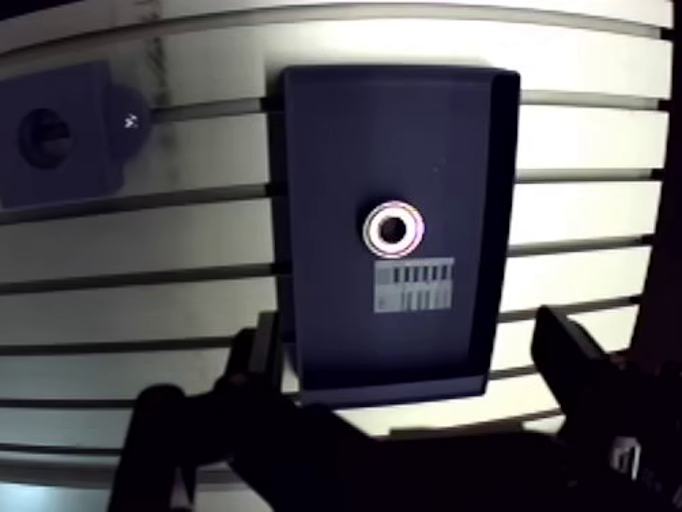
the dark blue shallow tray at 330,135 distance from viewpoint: 28.4 cm
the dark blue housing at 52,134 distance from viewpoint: 26.5 cm
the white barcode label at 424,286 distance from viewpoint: 32.6 cm
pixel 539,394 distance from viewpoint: 38.4 cm
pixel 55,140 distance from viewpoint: 26.7 cm
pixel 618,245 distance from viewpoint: 34.3 cm
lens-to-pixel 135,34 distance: 25.8 cm
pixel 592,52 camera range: 28.3 cm
